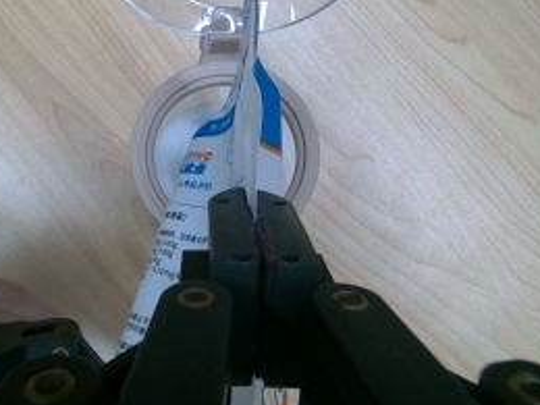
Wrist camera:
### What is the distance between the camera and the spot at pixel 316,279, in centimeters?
8.4 cm.

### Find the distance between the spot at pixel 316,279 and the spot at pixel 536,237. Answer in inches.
11.0 in.

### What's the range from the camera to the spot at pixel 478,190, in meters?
0.306 m.

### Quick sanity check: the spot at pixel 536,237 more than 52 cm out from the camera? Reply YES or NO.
NO.

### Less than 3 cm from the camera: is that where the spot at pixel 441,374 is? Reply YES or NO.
NO.

